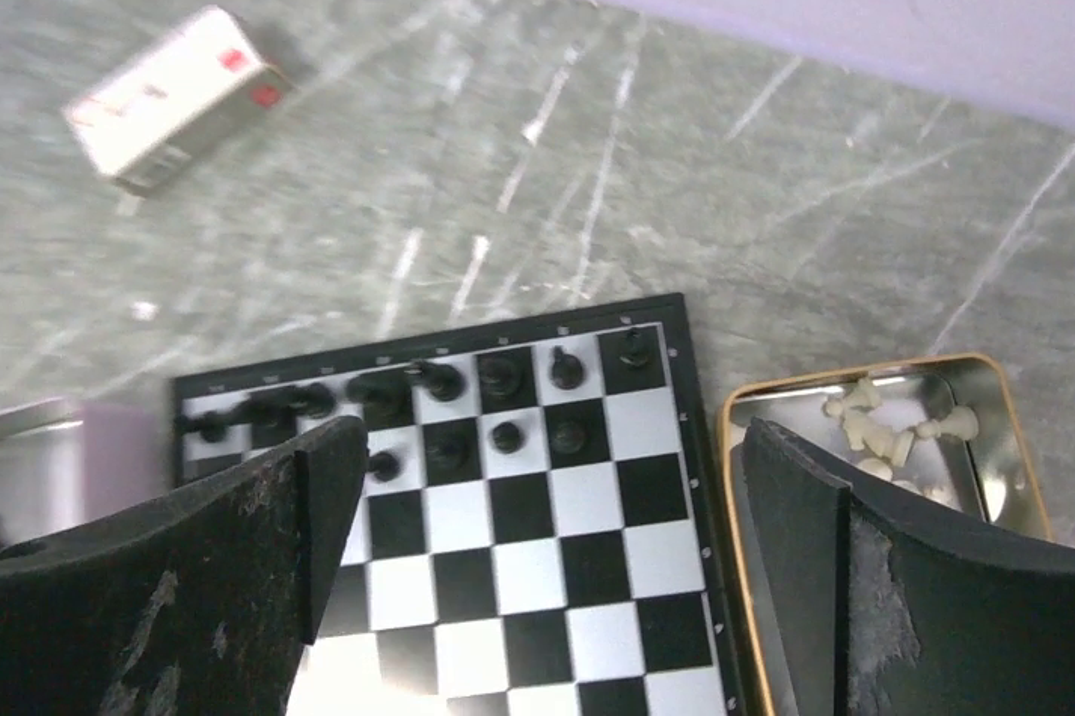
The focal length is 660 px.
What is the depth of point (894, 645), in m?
0.08
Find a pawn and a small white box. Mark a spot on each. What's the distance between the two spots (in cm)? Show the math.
Pawn: pixel (959, 425), depth: about 29.8 cm
Small white box: pixel (201, 83), depth: about 37.0 cm
Offset in the image plane: about 43.3 cm
Depth offset = 37.0 - 29.8 = 7.2 cm
Straight-line distance = sqrt(offset in the image plane^2 + depth offset^2) = sqrt(43.3^2 + 7.2^2) = 43.9 cm
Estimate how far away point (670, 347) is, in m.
0.32
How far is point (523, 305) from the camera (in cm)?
35.4
